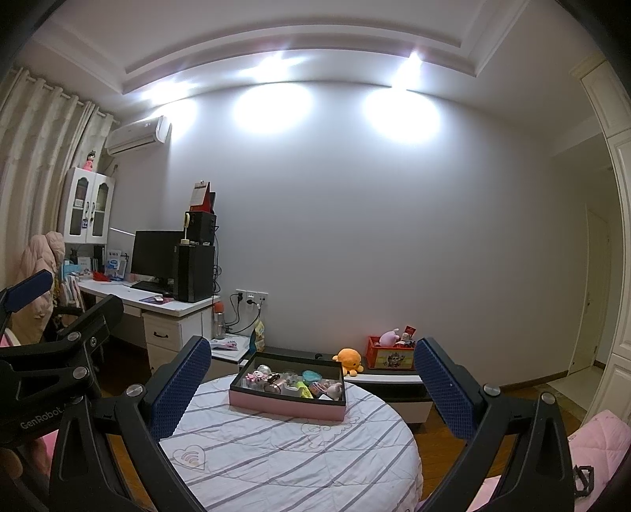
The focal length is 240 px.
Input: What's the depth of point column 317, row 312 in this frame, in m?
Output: 1.672 m
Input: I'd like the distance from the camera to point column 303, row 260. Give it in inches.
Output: 65.7 in
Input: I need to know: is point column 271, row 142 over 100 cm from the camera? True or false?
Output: true
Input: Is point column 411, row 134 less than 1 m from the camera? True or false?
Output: false
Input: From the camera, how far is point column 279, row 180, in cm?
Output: 166.3 cm
